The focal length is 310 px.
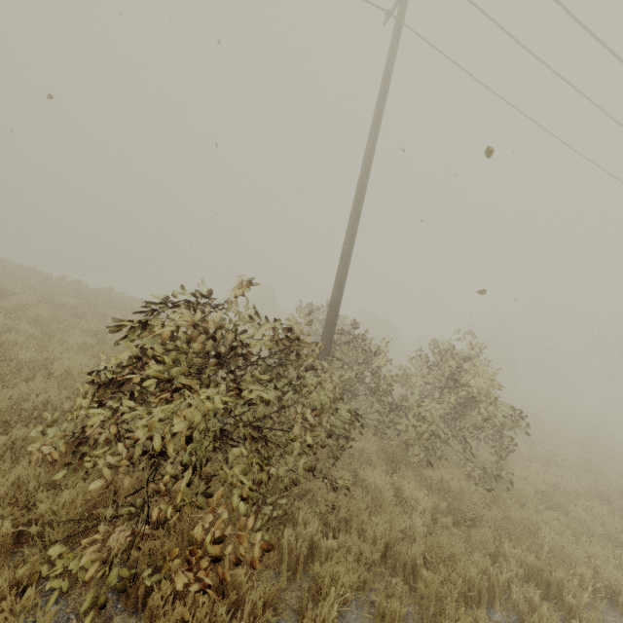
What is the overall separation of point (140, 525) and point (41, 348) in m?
5.54

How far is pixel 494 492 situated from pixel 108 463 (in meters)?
6.63

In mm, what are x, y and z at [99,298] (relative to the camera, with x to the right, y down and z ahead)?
(-9176, -570, 13500)

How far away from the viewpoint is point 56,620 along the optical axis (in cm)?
242

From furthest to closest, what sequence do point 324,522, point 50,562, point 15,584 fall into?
point 324,522 > point 50,562 > point 15,584

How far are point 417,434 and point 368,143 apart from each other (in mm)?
6634

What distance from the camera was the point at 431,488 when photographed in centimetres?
602

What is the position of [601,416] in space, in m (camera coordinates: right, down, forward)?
(22.46, 8.11, 24.16)

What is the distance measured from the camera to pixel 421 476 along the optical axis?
6023 mm

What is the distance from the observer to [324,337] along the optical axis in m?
6.92

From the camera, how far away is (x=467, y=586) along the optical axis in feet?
12.2

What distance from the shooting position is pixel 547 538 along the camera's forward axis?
4879 millimetres

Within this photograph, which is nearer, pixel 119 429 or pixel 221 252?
pixel 119 429

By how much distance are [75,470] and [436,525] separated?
508 cm

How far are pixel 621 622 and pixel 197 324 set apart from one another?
6629 mm

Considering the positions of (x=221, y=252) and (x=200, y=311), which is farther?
(x=221, y=252)

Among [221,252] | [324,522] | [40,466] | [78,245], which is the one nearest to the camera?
[40,466]

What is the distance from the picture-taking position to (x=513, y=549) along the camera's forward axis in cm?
448

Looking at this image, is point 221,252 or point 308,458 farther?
point 221,252

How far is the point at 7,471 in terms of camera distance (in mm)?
3389

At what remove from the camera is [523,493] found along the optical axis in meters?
6.15

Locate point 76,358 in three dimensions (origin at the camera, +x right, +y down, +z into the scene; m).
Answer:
(-4.63, 0.93, 6.13)
